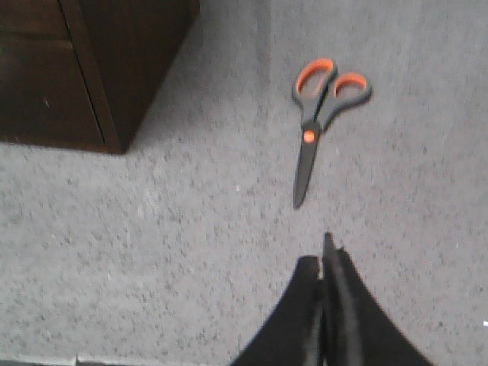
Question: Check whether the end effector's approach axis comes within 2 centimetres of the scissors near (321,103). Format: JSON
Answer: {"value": false}

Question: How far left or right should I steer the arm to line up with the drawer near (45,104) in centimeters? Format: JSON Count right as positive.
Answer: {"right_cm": -21.1}

